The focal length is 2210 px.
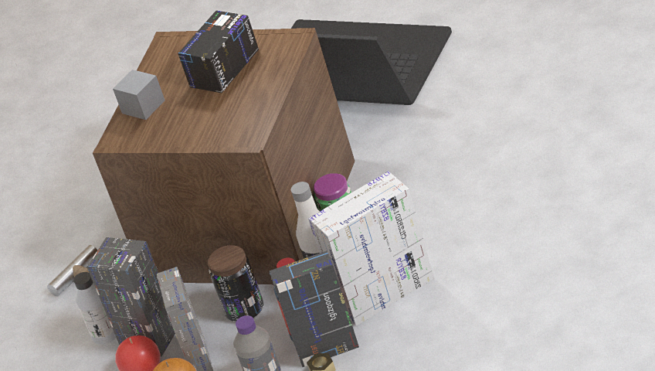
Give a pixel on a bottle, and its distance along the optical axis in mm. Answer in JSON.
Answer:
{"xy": [93, 310], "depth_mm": 3671}

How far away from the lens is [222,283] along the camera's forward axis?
3.618 metres

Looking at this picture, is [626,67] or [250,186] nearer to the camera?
[250,186]

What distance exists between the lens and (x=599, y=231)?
11.936 ft

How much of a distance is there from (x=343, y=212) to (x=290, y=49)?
359 millimetres

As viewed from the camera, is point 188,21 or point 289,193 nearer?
point 289,193

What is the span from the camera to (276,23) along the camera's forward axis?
4320mm

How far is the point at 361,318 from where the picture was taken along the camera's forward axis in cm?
360.1

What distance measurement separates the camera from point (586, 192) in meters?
3.721

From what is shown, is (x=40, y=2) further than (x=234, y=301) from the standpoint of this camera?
Yes

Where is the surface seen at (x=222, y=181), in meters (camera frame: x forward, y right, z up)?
(3.598, -0.172, 0.007)

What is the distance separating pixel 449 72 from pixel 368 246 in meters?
0.633

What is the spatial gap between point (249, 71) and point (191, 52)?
4.33 inches

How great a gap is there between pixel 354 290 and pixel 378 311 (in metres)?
0.073

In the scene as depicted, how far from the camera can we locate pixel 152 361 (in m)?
3.597

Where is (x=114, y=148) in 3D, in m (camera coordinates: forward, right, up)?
(3.633, -0.350, 0.062)

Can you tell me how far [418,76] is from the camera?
405.8 centimetres

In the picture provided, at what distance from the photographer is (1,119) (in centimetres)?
429.6
